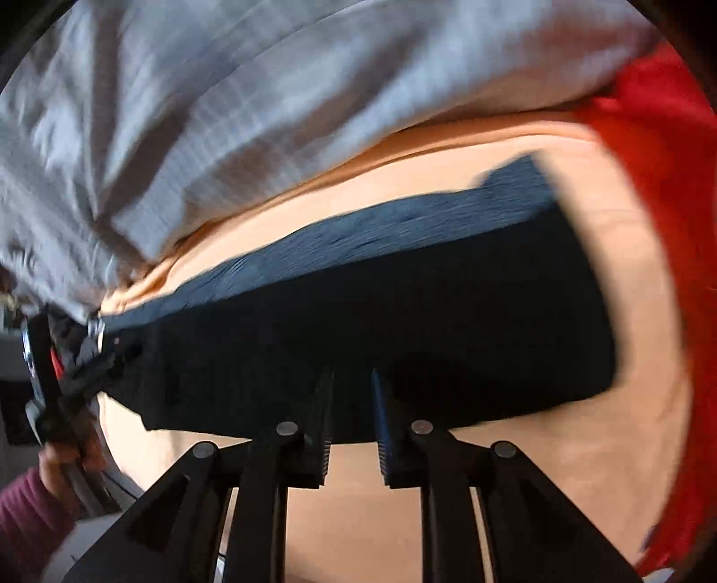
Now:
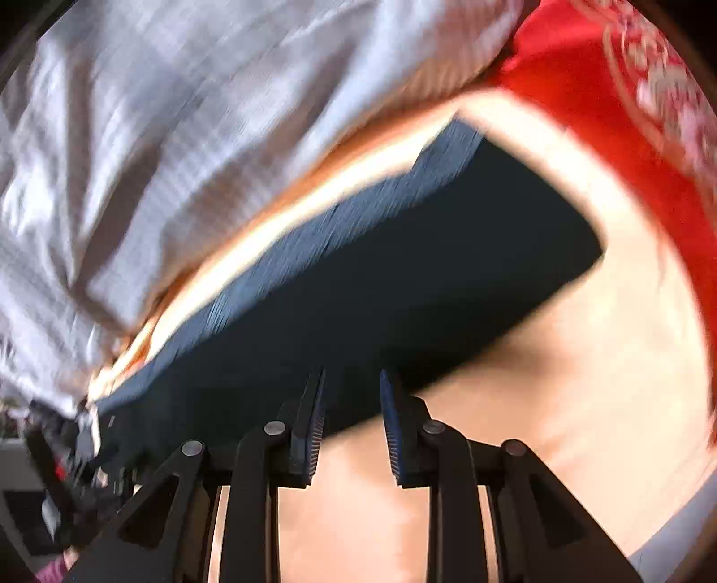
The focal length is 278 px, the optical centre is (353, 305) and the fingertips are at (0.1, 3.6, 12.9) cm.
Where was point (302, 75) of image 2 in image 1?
[355, 56]
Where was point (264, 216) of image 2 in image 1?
[293, 193]
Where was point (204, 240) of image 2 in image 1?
[229, 203]
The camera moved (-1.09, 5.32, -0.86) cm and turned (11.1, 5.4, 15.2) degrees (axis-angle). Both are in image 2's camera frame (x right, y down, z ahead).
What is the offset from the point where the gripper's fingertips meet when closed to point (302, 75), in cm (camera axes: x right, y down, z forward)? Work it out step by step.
Same point in image 1: (355, 56)
Lens distortion: too large to triangulate
Depth ~ 16.1 cm
Right of the camera ~ -4.0 cm
Down from the camera ~ -18.2 cm
From the fingertips = (right, down, depth) - fingertips = (-4.0, -18.2, 16.1) - (0.1, 3.6, 12.9) = (-4.1, -21.8, 3.2) cm
Would the fingertips close on that exact spot? no
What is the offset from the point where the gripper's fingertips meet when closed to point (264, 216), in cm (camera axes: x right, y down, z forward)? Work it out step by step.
Same point in image 1: (293, 193)
Lens distortion: small
Without the rotation = (293, 193) rotated by (-11.1, -5.4, -15.2) degrees = (249, 271)
Parallax in y = 271 - 216 = 55 px
Pixels from centre = 271 - 305 = -34 px
Depth = (focal length * move down - pixels from centre * move ahead) / parallax = (278 * 5.32 - (-34) * (-0.86)) / 55 = (1478.96 - 29.24) / 55 = 1449.72 / 55 = 26.4 cm
Right of the camera ~ -9.1 cm
Down from the camera ~ -9.1 cm
From the fingertips = (right, down, depth) - fingertips = (-9.1, -9.1, 26.4) - (0.1, 3.6, 12.9) = (-9.2, -12.7, 13.5) cm
Would the fingertips close on that exact spot? no
